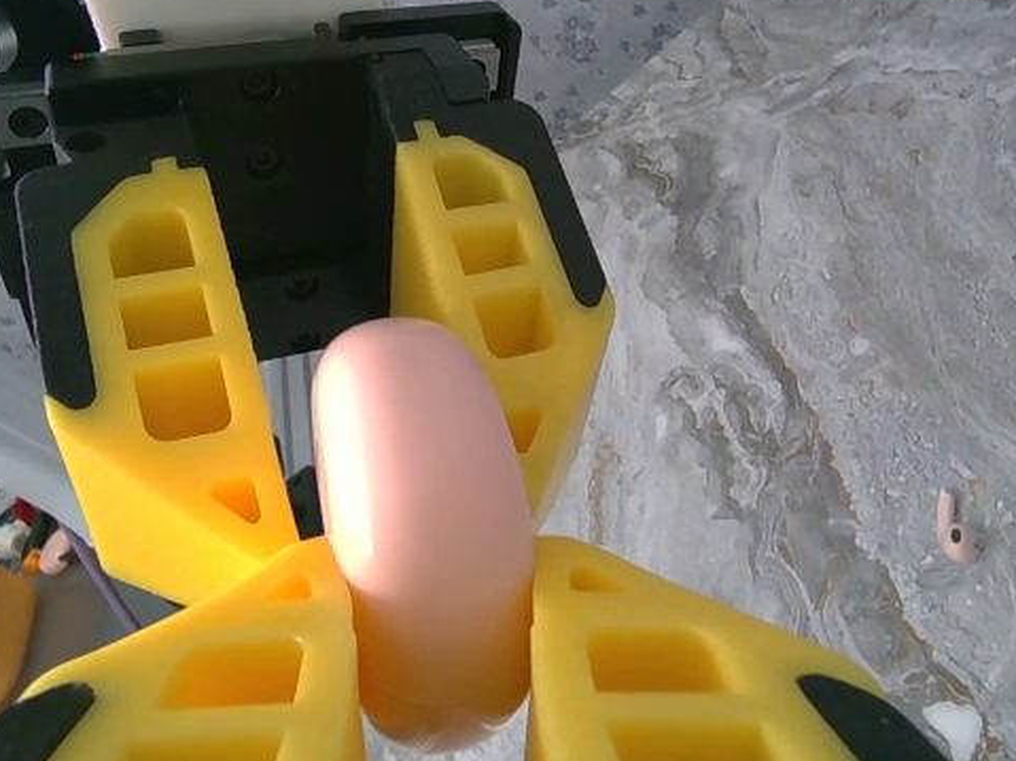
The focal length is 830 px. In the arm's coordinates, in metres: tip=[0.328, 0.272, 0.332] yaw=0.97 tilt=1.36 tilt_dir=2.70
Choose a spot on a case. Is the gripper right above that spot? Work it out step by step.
Case: at (421, 528)
Where the gripper would land: (442, 587)
Gap right in the picture ≈ 0.009 m, after correcting for the viewing angle (in raw pixels, the point is left of the landing spot)
Gap up in the picture ≈ -0.005 m, after correcting for the viewing angle (in raw pixels, the point is above the landing spot)
Picture right, in the arm's axes = (cos(yaw), sin(yaw)) = (cos(0.97), sin(0.97)) = (0.565, 0.825)
Picture up, in the arm's axes = (-sin(yaw), cos(yaw)) = (-0.825, 0.565)
Move = gap right × picture right + gap up × picture up = 0.009 × (0.565, 0.825) + (-0.005) × (-0.825, 0.565) = (0.009, 0.005) m
Goal = tip + move = (0.328, 0.272) + (0.009, 0.005) = (0.337, 0.277) m
Length of the move = √(0.009² + 0.005²) = 0.010 m
Lined up (within 0.02 m)? 0.010 < 0.02, so yes
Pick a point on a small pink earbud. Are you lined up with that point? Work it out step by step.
Small pink earbud: at (955, 528)
Where the gripper would land: (442, 587)
Gap right in the picture ≈ 0.040 m
Gap up in the picture ≈ 0.142 m
Picture right, in the arm's axes = (cos(yaw), sin(yaw)) = (cos(0.97), sin(0.97)) = (0.565, 0.825)
Picture up, in the arm's axes = (-sin(yaw), cos(yaw)) = (-0.825, 0.565)
Move = gap right × picture right + gap up × picture up = 0.040 × (0.565, 0.825) + 0.142 × (-0.825, 0.565) = (-0.095, 0.113) m
Goal = tip + move = (0.328, 0.272) + (-0.095, 0.113) = (0.233, 0.385) m
Length of the move = √((-0.095)² + 0.113²) = 0.148 m
Lined up (within 0.02 m)? 0.148 ≥ 0.02, so no
